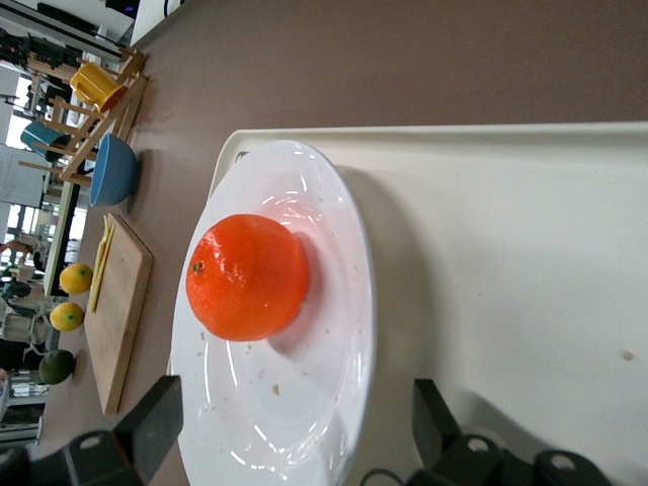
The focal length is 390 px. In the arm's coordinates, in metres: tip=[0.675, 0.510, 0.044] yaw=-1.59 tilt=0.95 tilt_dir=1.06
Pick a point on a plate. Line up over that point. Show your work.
Plate: at (275, 405)
Going straight down, the gripper lands at: (371, 382)
Error right in the picture ≈ -0.065 m
Error up in the picture ≈ -0.014 m
Picture right, in the arm's axes = (cos(yaw), sin(yaw)) = (cos(-1.59), sin(-1.59)) = (-0.019, -1.000)
Picture up, in the arm's axes = (-sin(yaw), cos(yaw)) = (1.000, -0.019)
Move = error right × picture right + error up × picture up = -0.065 × (-0.019, -1.000) + (-0.014) × (1.000, -0.019) = (-0.013, 0.065) m
New position = tip + move = (0.675, 0.510) + (-0.013, 0.065) = (0.662, 0.575) m
Distance to move = √((-0.013)² + 0.065²) = 0.066 m
Lined up before the move (within 0.02 m)? 0.066 ≥ 0.02, so no
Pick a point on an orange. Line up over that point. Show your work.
Orange: at (248, 268)
Going straight down, the gripper lands at: (371, 382)
Error right in the picture ≈ -0.007 m
Error up in the picture ≈ 0.050 m
Picture right, in the arm's axes = (cos(yaw), sin(yaw)) = (cos(-1.59), sin(-1.59)) = (-0.019, -1.000)
Picture up, in the arm's axes = (-sin(yaw), cos(yaw)) = (1.000, -0.019)
Move = error right × picture right + error up × picture up = -0.007 × (-0.019, -1.000) + 0.050 × (1.000, -0.019) = (0.050, 0.006) m
New position = tip + move = (0.675, 0.510) + (0.050, 0.006) = (0.725, 0.516) m
Distance to move = √(0.050² + 0.006²) = 0.050 m
Lined up before the move (within 0.02 m)? 0.050 ≥ 0.02, so no
